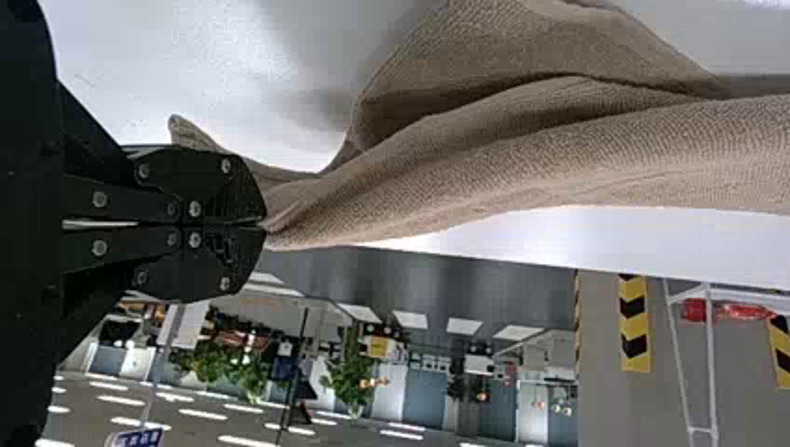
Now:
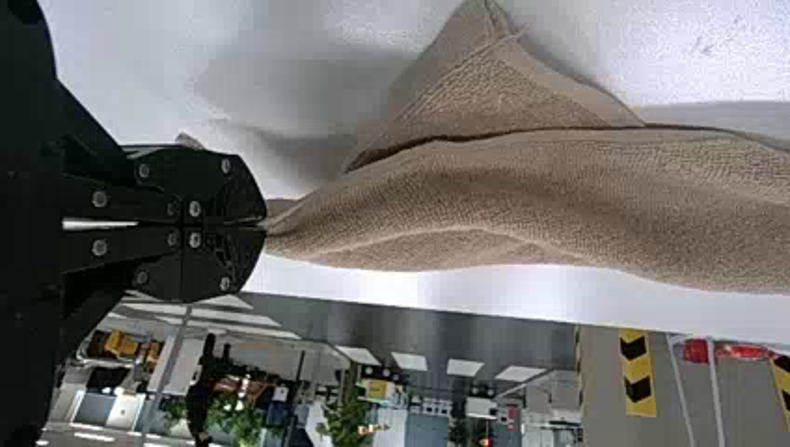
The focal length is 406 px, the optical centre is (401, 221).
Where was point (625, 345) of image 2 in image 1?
[624, 304]
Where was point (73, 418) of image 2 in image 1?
[88, 368]
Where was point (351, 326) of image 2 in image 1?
[353, 284]
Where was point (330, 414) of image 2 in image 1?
[333, 368]
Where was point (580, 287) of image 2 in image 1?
[592, 227]
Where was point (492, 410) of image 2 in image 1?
[490, 367]
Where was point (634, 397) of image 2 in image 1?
[630, 353]
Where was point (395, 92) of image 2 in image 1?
out of view
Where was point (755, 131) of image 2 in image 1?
out of view
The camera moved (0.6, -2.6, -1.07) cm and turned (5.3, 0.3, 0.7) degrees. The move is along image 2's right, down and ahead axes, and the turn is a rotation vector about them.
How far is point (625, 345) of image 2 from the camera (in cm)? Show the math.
Match in image 1: (624, 304)
Lens distortion: small
Corrected for the turn = (624, 304) rotated by (-5.3, -0.3, -0.7) degrees = (628, 341)
Parallax in y = 341 − 345 = -4 px, too small to triangulate
Estimated depth ≈ 197.8 cm
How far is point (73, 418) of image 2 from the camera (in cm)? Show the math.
Match in image 1: (88, 368)
Lens distortion: small
Corrected for the turn = (88, 368) rotated by (-5.3, -0.3, -0.7) degrees = (74, 417)
Parallax in x = 74 − 73 = 1 px, too small to triangulate
Estimated depth ≈ 985.0 cm
